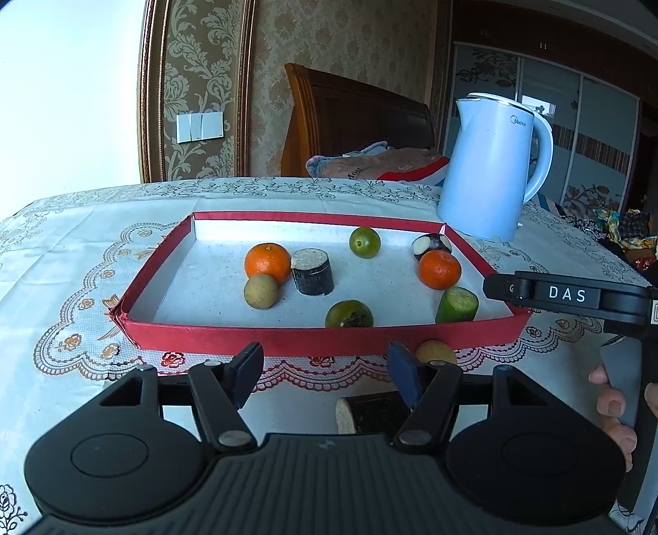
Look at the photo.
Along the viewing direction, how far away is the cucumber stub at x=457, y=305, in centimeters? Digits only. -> 23.0
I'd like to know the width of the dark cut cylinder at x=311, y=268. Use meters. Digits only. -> 0.033
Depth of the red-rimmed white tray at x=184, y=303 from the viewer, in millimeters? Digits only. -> 244
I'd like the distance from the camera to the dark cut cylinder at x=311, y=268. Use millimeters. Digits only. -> 255
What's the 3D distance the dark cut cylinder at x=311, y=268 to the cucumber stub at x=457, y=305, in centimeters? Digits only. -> 12.3
